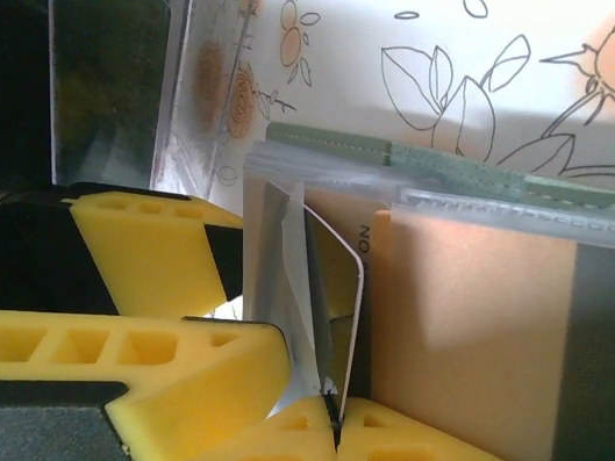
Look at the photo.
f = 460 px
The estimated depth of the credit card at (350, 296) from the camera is 8.9cm.
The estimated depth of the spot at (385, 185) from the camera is 8.9cm.
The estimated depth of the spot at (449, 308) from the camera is 6.9cm.
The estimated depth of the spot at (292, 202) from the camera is 10.1cm.
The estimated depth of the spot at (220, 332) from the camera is 9.5cm.
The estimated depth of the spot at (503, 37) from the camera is 8.1cm.
